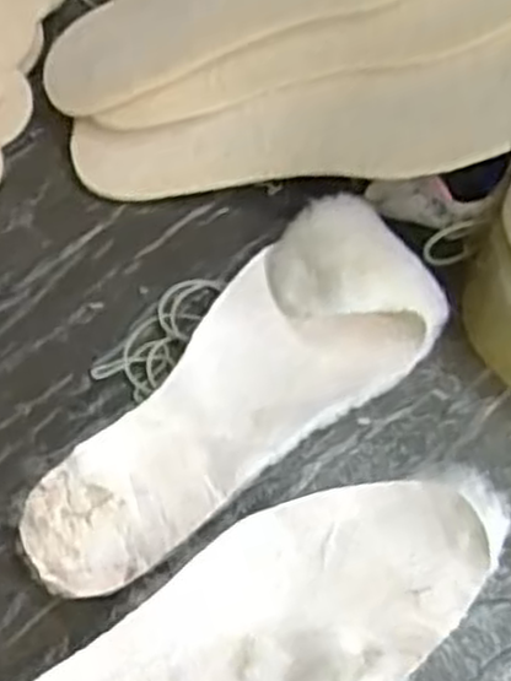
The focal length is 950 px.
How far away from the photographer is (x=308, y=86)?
527 millimetres

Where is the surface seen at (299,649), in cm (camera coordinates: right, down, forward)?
(1.9, 13.5, 40.1)

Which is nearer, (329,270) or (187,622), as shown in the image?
(187,622)

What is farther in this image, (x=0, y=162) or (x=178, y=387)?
(x=0, y=162)

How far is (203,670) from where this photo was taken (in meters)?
0.399

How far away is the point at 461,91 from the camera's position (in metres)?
0.494

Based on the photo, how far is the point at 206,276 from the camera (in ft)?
1.703

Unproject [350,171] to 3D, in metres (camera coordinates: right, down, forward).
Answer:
(0.049, -0.087, 0.513)

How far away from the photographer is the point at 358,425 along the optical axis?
1.583ft

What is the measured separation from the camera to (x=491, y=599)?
0.441 m

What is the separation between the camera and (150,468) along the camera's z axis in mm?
445

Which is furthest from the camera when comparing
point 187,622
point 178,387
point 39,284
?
point 39,284

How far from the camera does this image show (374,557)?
0.431 meters

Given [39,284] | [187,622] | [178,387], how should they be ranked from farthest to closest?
[39,284]
[178,387]
[187,622]

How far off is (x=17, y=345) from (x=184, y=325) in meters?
0.087

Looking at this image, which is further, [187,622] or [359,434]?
[359,434]

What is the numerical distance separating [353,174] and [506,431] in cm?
15.6

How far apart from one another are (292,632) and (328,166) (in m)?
0.247

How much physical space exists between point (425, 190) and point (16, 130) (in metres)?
0.231

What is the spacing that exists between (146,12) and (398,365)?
0.243 meters

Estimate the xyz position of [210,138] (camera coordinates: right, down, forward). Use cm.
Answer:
(-2.5, -11.0, 53.8)

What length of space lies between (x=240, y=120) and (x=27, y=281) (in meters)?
0.145

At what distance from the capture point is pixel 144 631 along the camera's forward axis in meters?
0.403
